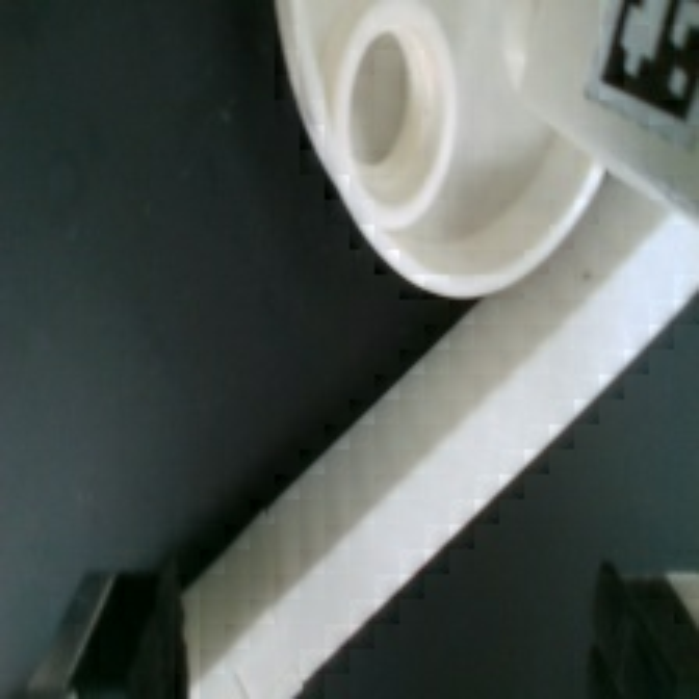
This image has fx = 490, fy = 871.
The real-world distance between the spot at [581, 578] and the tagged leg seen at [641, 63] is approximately 15.3 cm.
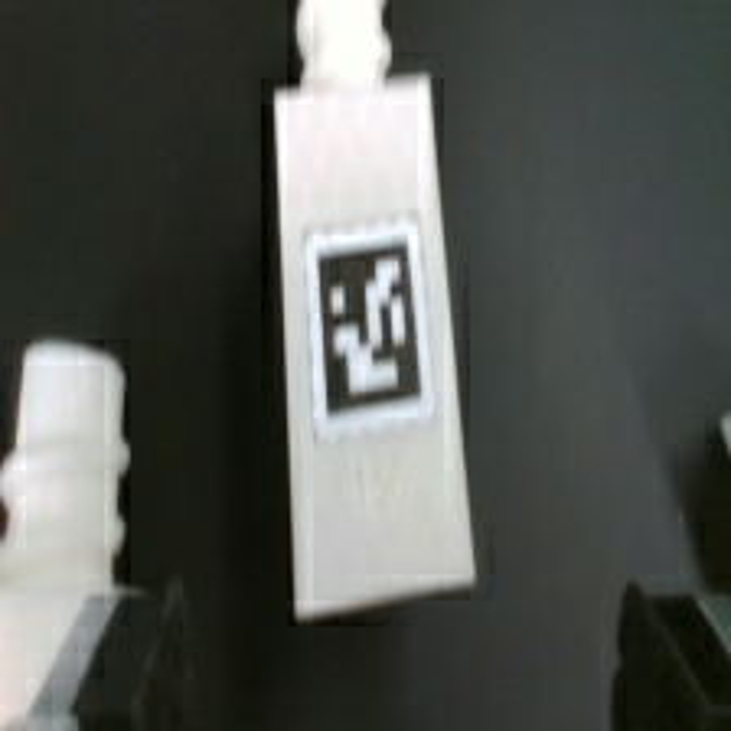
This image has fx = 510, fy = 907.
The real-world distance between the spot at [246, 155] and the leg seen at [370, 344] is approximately 6.5 cm.
